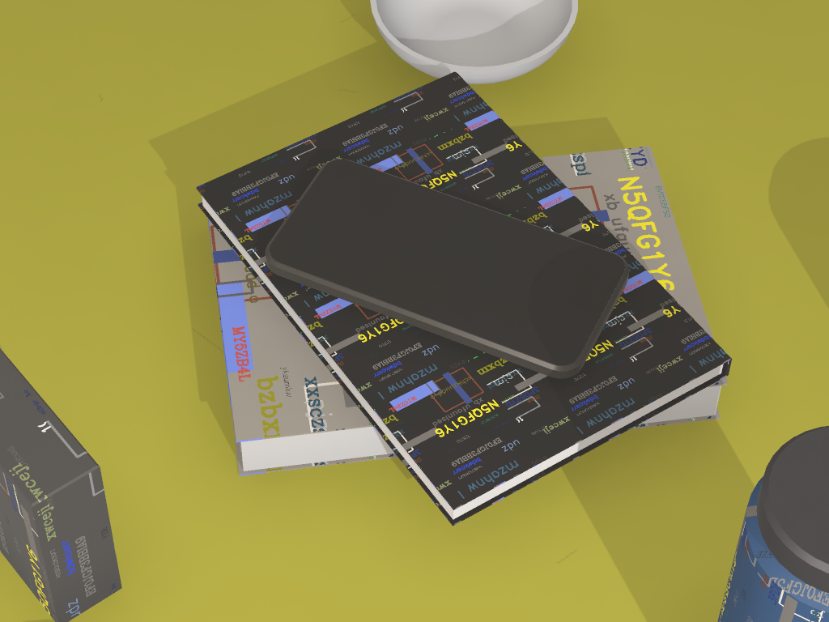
What's the extra depth of the phone at pixel (449, 267) beyond the surface at (822, 568) in inches? Round it. Answer in a sentence.
Answer:
Relative to the camera, the phone at pixel (449, 267) is deeper than the surface at (822, 568) by 8in.
What is the distance between the camera and the surface at (269, 266) in inches? Round it. Answer in a sentence.
Answer:
In camera coordinates, the surface at (269, 266) has a depth of 34in.
Is the camera closer to the surface at (204, 111) than to the surface at (510, 443)? (yes/no)
Answer:
No.
Distance of the surface at (204, 111) relative to the phone at pixel (449, 267) in inches? Round it. Answer in a sentence.
Answer:
Going straight from the phone at pixel (449, 267) to the surface at (204, 111) covers 7in.
